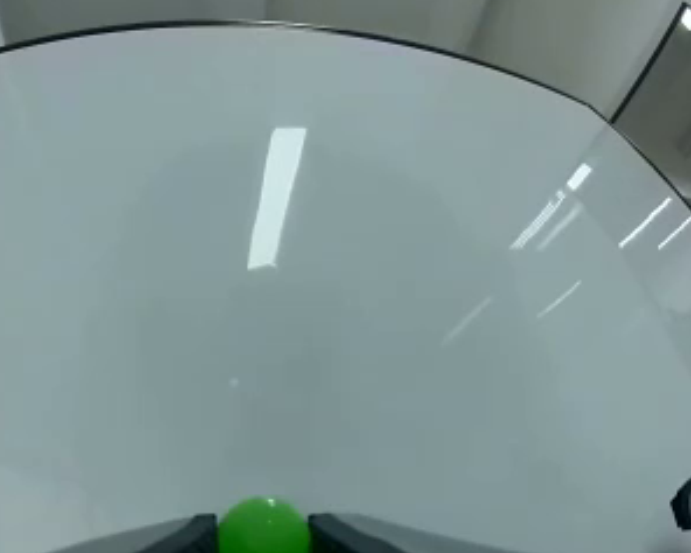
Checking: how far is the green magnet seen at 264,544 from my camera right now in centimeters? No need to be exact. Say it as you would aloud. Eight centimetres.
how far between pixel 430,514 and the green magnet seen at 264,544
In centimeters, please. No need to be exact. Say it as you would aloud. Seven centimetres.
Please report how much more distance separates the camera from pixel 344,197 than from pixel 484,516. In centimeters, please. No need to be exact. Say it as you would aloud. Ten centimetres.
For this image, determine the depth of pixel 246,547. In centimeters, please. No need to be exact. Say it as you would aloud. Eight centimetres.
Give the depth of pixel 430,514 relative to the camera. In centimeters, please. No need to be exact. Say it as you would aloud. Twelve centimetres.
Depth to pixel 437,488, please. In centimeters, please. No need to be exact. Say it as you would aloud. Twelve centimetres.
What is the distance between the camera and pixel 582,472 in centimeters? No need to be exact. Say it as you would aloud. Fifteen centimetres.
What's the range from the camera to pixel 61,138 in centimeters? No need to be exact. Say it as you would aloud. Nineteen centimetres.
